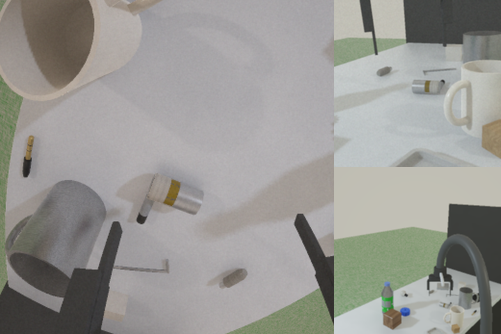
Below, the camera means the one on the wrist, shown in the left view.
Measured from the fingertips, the mug at (57, 237) is 13.4 cm away.
Among the battery at (175, 194) and the hex key at (147, 269), the end effector's fingertips are closer to the battery.
Relative to the end effector, the plug at (28, 158) falls on the left.
Along the gripper's pointing direction, the plug at (28, 158) lies ahead of the fingertips by 9.1 cm.
